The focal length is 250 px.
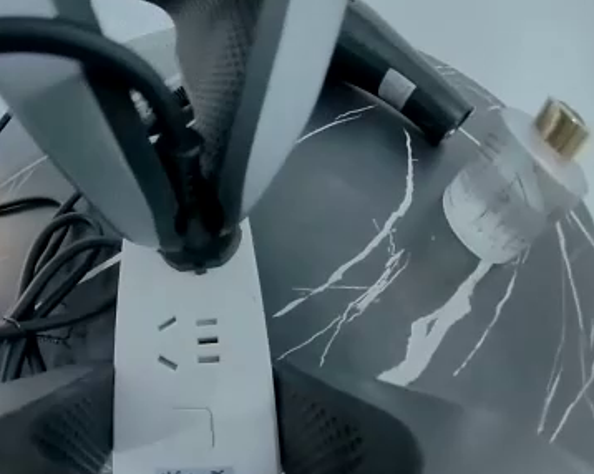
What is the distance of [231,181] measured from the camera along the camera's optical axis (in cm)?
7.9

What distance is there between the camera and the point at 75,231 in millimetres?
110

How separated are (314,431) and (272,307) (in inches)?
2.75

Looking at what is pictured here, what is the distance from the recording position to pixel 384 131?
0.714ft

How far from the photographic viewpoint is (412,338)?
0.126m

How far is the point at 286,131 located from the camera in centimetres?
8.2

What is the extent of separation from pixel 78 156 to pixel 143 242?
0.038 m

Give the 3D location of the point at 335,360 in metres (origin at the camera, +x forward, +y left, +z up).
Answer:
(0.113, -0.020, -0.056)

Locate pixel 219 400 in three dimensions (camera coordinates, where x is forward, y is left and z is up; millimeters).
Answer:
(57, 17, -44)

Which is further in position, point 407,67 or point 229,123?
point 407,67

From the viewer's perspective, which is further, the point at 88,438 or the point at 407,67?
the point at 407,67

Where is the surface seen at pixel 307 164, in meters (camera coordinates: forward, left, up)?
(0.177, -0.009, 0.050)

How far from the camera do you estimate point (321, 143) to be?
0.633 ft

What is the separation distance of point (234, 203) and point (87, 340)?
98 millimetres

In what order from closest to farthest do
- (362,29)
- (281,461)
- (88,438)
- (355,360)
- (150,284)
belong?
(88,438)
(281,461)
(150,284)
(355,360)
(362,29)

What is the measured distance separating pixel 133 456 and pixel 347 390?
0.057m

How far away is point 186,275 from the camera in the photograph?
0.085 metres

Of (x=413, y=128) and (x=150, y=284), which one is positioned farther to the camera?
(x=413, y=128)

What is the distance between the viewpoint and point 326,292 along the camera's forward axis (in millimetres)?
130

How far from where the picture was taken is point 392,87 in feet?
0.682

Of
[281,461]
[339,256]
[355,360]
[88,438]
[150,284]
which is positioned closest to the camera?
[88,438]

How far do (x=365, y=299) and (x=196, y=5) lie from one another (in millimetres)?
150

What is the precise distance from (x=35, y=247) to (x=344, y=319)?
6.85 inches
